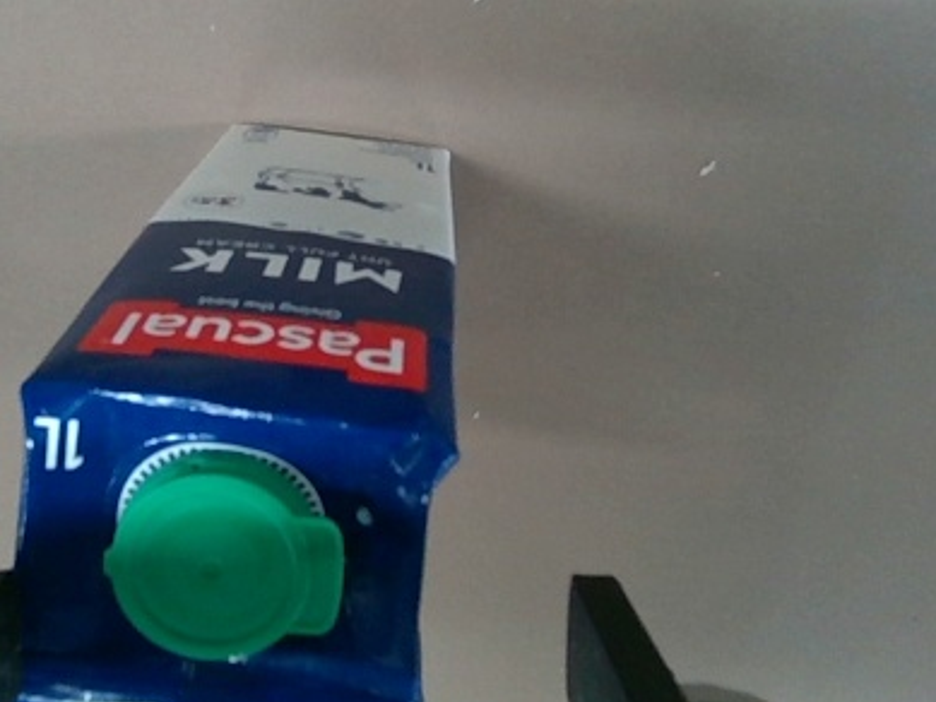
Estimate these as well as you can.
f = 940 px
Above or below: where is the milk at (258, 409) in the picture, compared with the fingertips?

above

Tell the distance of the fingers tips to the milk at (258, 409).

0.047 m

